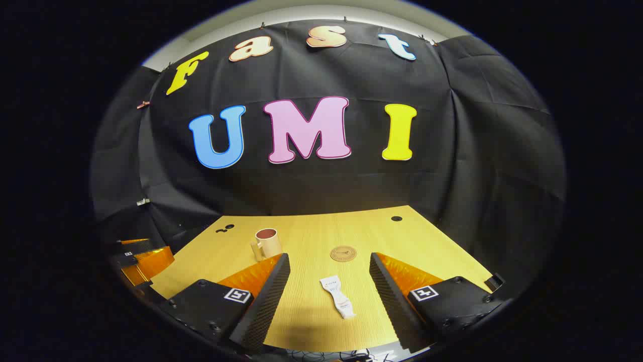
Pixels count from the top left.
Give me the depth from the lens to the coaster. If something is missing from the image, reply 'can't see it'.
50.2 centimetres

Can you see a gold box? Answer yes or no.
no

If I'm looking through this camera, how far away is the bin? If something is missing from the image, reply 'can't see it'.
can't see it

